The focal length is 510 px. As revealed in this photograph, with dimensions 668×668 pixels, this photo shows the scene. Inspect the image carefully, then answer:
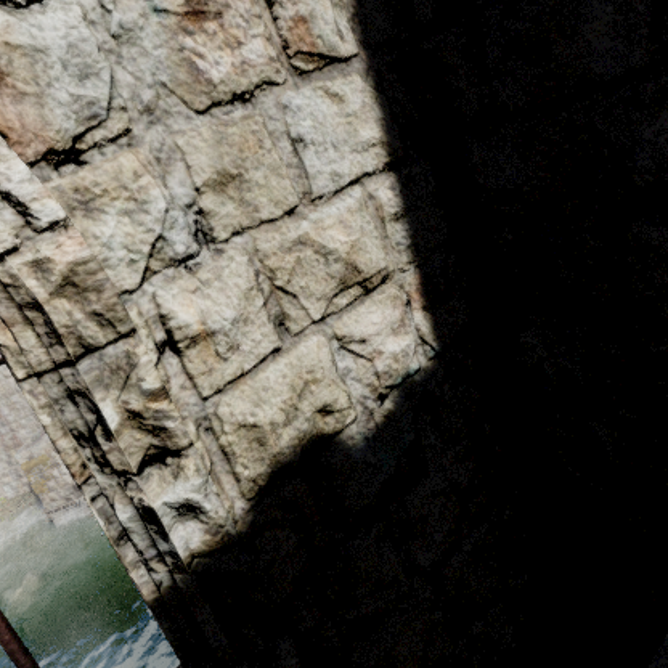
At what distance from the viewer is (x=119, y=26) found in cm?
144

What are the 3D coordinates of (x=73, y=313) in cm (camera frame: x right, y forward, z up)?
(-73, 137, 6)

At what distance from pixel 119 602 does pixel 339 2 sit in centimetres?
2022

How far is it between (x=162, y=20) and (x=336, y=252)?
0.94 meters

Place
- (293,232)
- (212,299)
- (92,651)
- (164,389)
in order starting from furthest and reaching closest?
(92,651), (293,232), (212,299), (164,389)

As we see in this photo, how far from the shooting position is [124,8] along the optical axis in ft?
4.74

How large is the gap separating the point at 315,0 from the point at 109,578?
842 inches

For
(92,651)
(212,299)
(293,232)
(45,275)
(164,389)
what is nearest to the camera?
(45,275)

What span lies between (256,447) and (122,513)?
0.47 metres

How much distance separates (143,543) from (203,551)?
200 millimetres

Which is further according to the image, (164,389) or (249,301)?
(249,301)

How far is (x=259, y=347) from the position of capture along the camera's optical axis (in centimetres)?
175

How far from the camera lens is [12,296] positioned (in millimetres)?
1320

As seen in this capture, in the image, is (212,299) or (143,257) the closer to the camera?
(143,257)

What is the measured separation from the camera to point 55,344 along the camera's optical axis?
1.37 m

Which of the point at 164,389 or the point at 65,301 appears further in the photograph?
the point at 164,389

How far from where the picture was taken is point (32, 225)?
128cm

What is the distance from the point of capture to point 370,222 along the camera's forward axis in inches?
80.3

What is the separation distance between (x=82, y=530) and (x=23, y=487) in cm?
630

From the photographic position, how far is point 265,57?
1735mm

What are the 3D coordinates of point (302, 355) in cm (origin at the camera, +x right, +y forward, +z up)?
(-12, 187, -8)

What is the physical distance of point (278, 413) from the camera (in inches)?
71.3

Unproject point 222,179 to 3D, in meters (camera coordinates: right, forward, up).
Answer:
(-0.37, 1.65, 0.51)
